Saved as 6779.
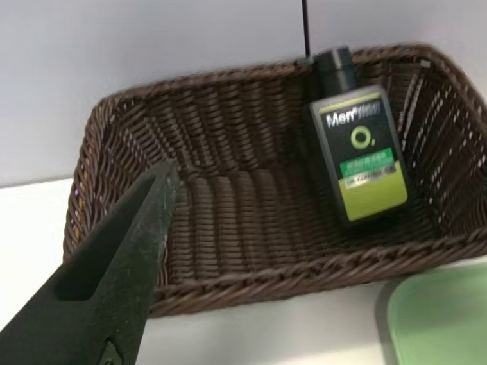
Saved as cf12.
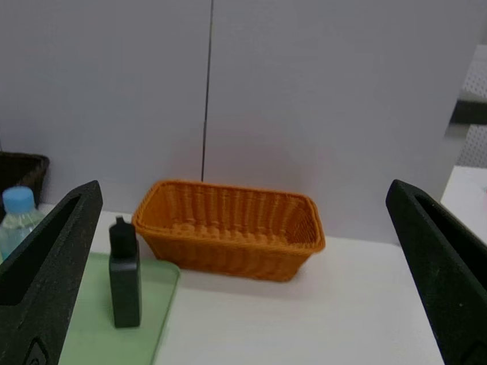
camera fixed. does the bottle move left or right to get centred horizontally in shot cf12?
right

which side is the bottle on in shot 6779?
right

